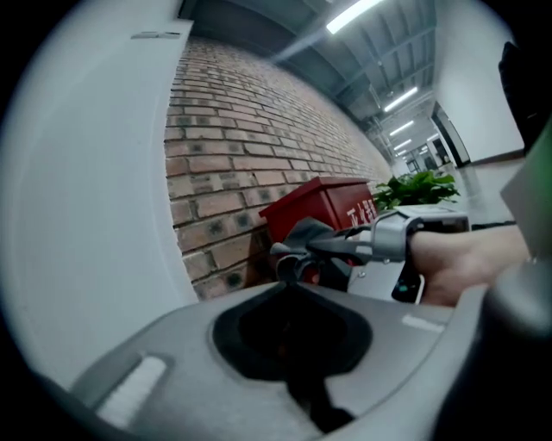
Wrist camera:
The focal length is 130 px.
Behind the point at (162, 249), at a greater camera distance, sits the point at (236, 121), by 0.207 m.
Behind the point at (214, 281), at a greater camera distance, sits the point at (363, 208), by 0.052 m.
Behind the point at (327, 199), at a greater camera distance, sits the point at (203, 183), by 0.080 m.
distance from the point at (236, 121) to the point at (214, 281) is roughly 0.522 m
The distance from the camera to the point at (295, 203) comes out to 0.248 m.
